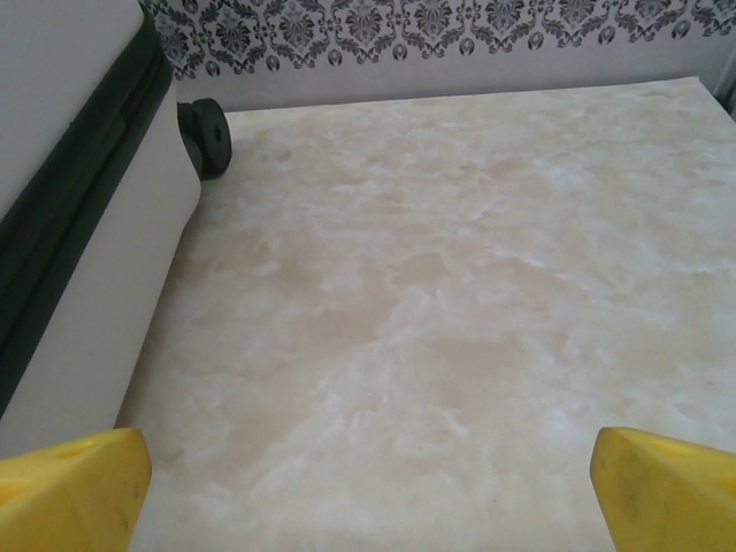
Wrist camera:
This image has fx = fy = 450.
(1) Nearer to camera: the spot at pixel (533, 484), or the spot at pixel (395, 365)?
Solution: the spot at pixel (533, 484)
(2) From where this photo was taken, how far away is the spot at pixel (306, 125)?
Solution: about 16.5 inches
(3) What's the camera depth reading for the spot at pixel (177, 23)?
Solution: about 15.7 inches
